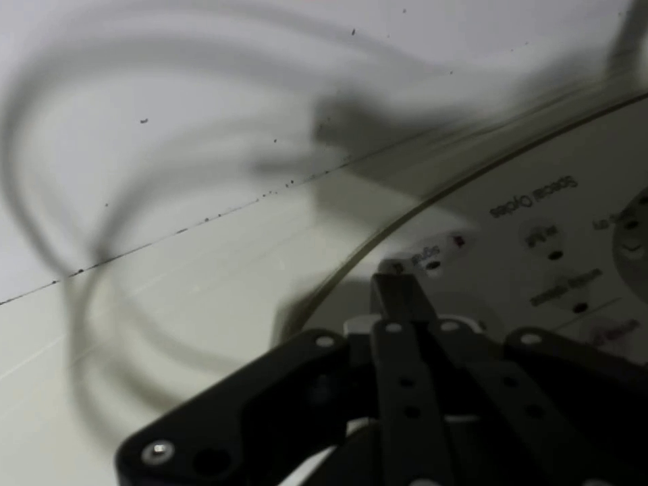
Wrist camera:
I'd like the distance from the camera to the spot at pixel (x=179, y=321).
(A) 114 millimeters
(B) 192 millimeters
=> (B)
how about the Signal button @ (x=435, y=252), is it farther than 96 millimeters from the camera
(A) Yes
(B) No
=> (A)
The spot at pixel (x=393, y=130) and the spot at pixel (x=415, y=115): distance? Answer in millimetres.
=> 12 millimeters
What's the spatial distance between the spot at pixel (x=260, y=318) and the Signal button @ (x=435, y=252)?
(A) 197 millimeters
(B) 318 millimeters
(C) 122 millimeters
(D) 75 millimeters
=> (D)
Which one is more in the foreground, the spot at pixel (x=37, y=211) or the spot at pixel (x=415, y=115)?
(A) the spot at pixel (x=415, y=115)
(B) the spot at pixel (x=37, y=211)
=> (B)
The spot at pixel (x=393, y=130) and the spot at pixel (x=260, y=318): which of them is farther from the lens?
(A) the spot at pixel (x=393, y=130)
(B) the spot at pixel (x=260, y=318)
=> (A)
What is the distance between the camera and the spot at pixel (x=421, y=34)?
(A) 756 millimeters
(B) 392 millimeters
(C) 203 millimeters
(D) 105 millimeters
=> (C)
how about the spot at pixel (x=559, y=152), is it farther than 110 millimeters from the camera
(A) Yes
(B) No
=> (A)
